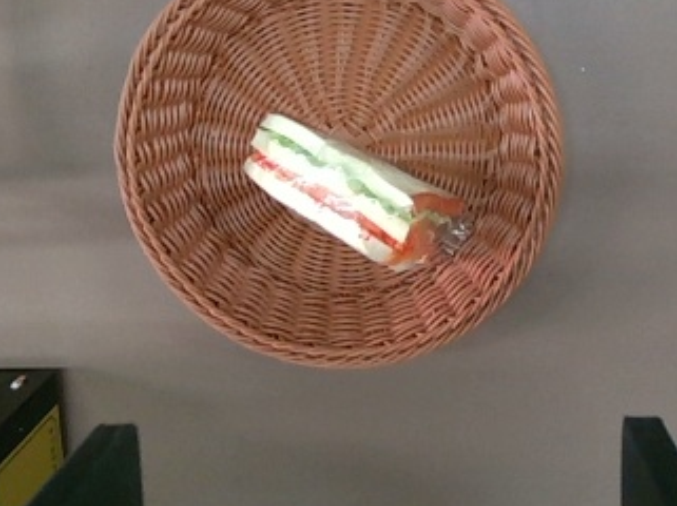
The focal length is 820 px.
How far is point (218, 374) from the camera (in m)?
0.623
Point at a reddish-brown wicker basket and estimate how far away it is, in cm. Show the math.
Pixel: (180, 81)
Opposite edges: (114, 149), (562, 149)
Span in the image = 562 − 114 = 448 px
True span ≈ 29.6 cm
Distance from the camera = focal length × true span ÷ span in the image = 820 × 29.6 ÷ 448 = 54.2 cm
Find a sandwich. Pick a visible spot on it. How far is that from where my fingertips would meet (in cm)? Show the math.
Where the fingertips would meet: pixel (375, 394), depth ≈ 16.3 cm
Sandwich: pixel (351, 190), depth ≈ 50.0 cm
Forward = object depth − fingertip depth = 50.0 − 16.3 = 33.7 cm
Right of the fingertips ≈ -4.0 cm
Down from the fingertips ≈ -1.7 cm
Total distance = √(forward² + right² + down²) = √(33.7² + (-4.0)² + (-1.7)²) = 34.0 cm
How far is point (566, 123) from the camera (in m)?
0.593
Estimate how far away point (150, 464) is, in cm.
63.5
